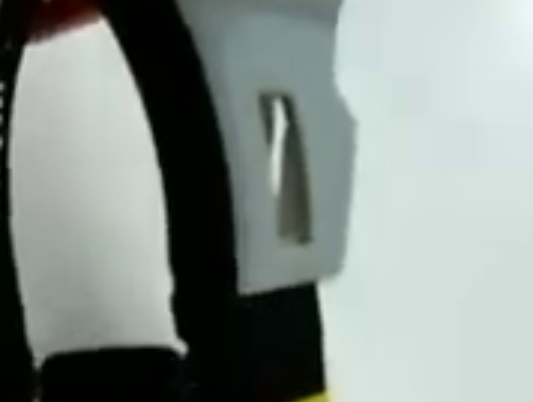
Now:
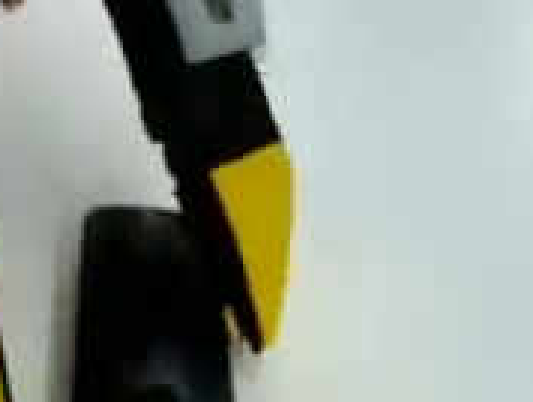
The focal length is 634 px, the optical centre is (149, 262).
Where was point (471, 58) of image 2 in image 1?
[504, 97]
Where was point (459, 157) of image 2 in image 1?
[498, 225]
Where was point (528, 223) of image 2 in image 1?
out of view
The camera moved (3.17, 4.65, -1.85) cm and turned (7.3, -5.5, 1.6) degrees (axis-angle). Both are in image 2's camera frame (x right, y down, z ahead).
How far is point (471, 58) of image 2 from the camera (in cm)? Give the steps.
Same point in image 1: (504, 97)
Lens distortion: too large to triangulate
Depth by eye ≈ 25.7 cm
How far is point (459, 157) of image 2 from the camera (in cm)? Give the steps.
Same point in image 1: (498, 225)
Lens distortion: too large to triangulate
Depth by eye ≈ 21.1 cm
